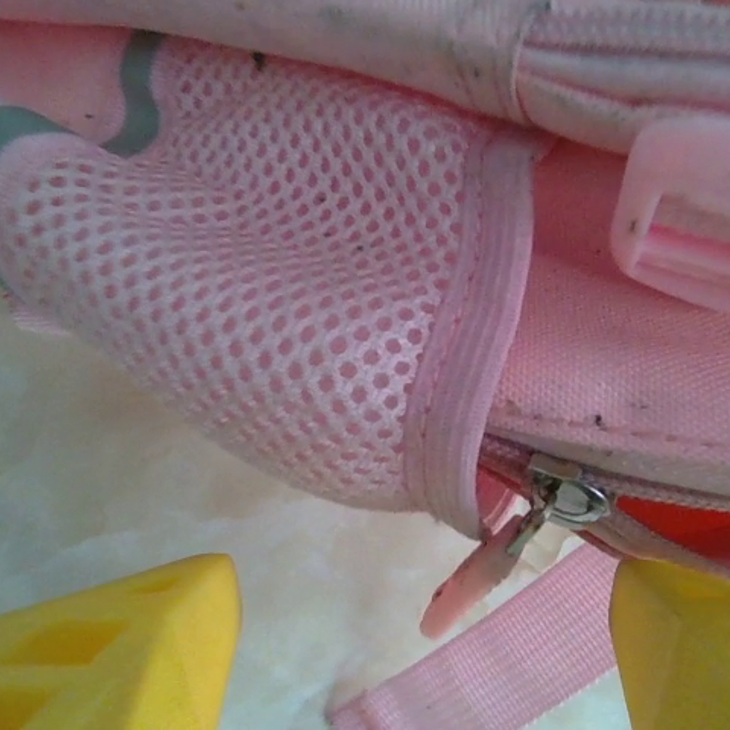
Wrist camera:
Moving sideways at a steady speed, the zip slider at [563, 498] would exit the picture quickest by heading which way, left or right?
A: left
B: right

B

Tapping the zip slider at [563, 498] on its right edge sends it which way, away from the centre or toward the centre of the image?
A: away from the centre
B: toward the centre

B

